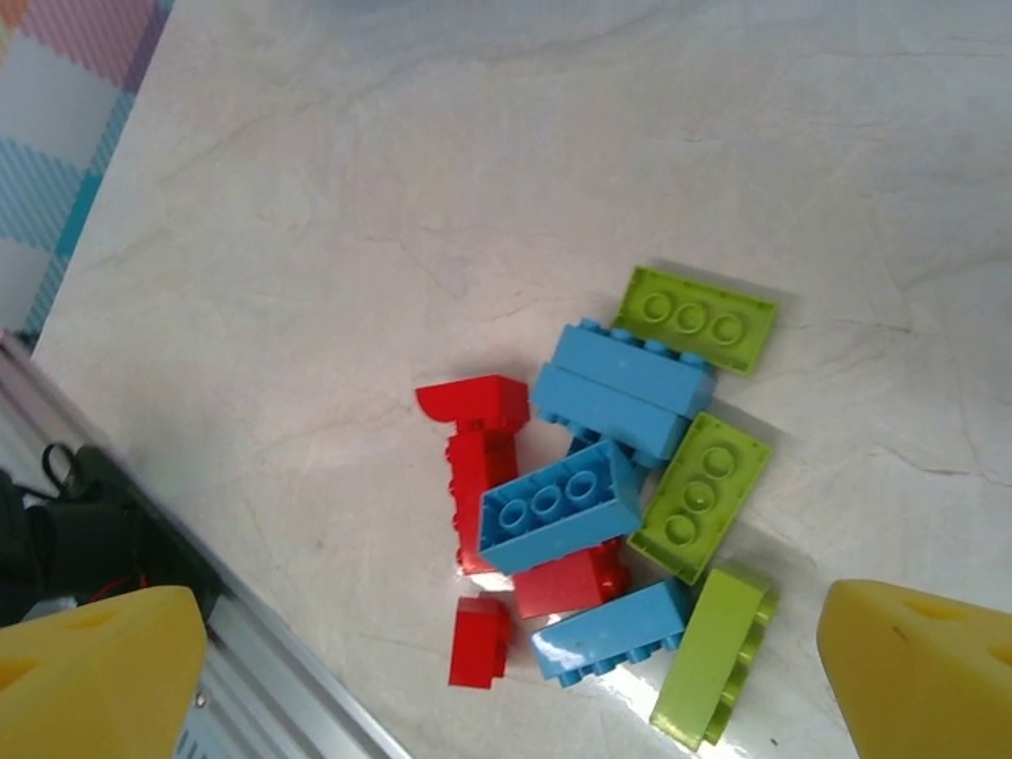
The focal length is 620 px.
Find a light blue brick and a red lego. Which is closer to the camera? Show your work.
Light blue brick: at (574, 505), depth ≈ 24.4 cm
Red lego: at (483, 631), depth ≈ 27.1 cm
Compare the depths: 24.4 < 27.1
Answer: light blue brick
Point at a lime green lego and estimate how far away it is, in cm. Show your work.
Position in the image: (698, 317)
Edge pixels: (626, 294), (766, 341)
Size in the image = √((766 - 626)² + (341 - 294)²) = 148 px
Actual size ≈ 6.4 cm
Depth = focal length · actual size / size in the image = 620 · 6.4 / 148 = 26.8 cm
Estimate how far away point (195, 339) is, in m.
0.453
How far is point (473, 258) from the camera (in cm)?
34.1
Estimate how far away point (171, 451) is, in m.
0.447
